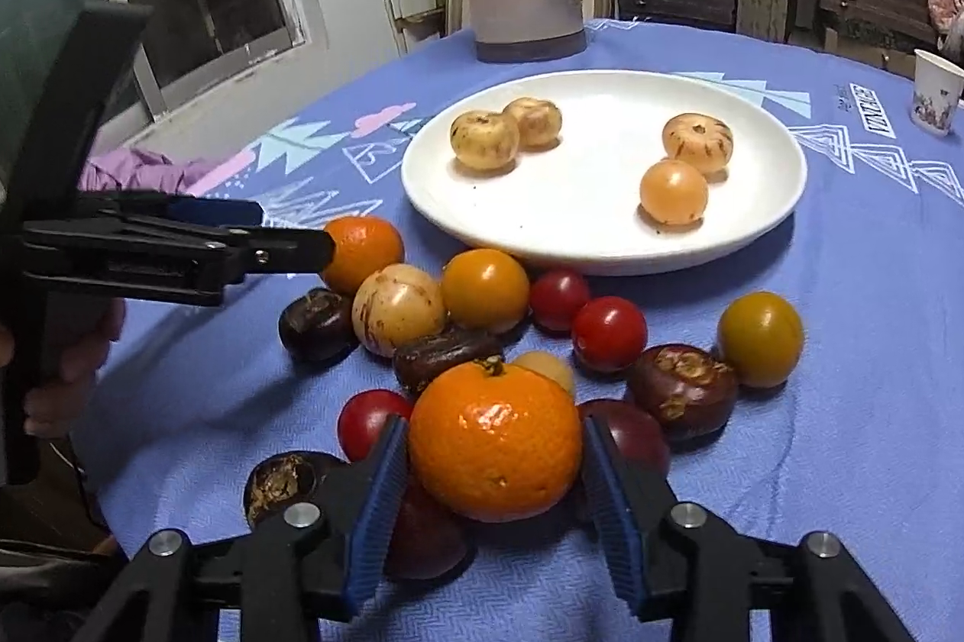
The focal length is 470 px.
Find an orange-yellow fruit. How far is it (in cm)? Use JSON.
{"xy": [493, 436], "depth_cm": 10.6}
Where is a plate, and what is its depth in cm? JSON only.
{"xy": [566, 205], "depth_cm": 26.9}
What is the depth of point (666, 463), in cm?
13.5
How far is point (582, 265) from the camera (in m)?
0.20
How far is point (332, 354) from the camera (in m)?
0.21
